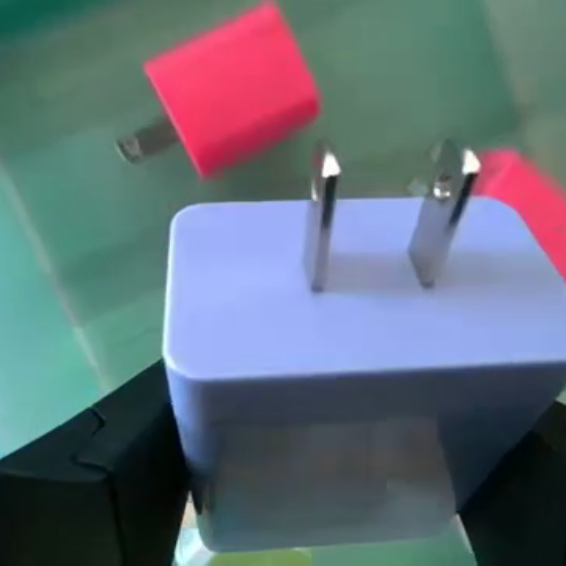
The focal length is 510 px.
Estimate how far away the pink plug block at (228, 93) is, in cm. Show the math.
Actual size ≈ 4.1 cm
Opposite edges: (172, 122), (303, 56)
Apparent size = √((303 - 172)² + (122 - 56)²) = 147 px
Distance from the camera = focal length · actual size / apparent size = 510 · 4.1 / 147 = 14.2 cm
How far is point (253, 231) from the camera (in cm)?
6.3
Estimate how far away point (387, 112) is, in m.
0.179
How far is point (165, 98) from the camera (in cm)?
13.9
